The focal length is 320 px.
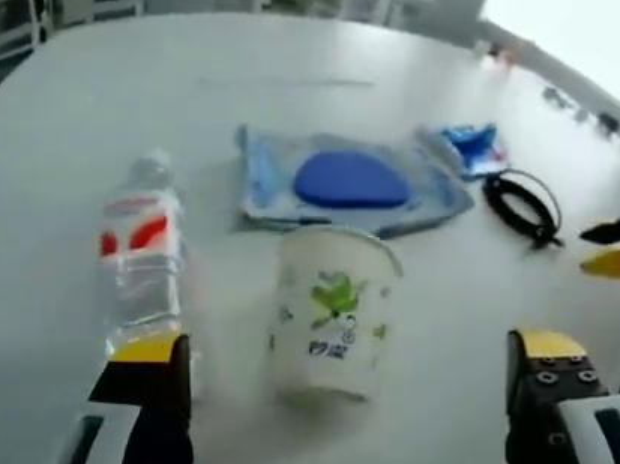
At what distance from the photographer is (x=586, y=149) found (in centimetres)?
60.4

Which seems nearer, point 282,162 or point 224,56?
point 282,162

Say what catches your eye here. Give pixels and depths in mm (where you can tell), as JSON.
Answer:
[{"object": "coiled black cable", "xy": [520, 204]}, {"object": "clear water bottle", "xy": [141, 271]}, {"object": "small blue packet", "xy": [470, 146], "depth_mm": 378}]

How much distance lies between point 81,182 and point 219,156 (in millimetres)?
143

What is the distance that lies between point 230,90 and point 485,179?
14.24 inches

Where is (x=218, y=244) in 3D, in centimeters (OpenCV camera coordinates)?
(-6.8, 1.0, 22.9)

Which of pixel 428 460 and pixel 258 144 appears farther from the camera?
pixel 258 144

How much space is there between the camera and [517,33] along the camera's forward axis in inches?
73.35

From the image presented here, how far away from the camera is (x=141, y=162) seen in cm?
21.3

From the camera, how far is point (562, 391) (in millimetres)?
60

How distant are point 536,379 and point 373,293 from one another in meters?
0.090

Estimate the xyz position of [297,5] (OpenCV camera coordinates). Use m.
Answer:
(-0.191, -2.520, 2.930)

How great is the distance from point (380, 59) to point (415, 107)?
0.259 metres

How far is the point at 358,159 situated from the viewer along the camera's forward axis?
31.0cm

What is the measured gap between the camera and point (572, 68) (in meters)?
1.581

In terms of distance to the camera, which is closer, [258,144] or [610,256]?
[610,256]

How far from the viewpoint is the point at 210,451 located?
0.443ft

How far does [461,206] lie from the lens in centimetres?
27.9
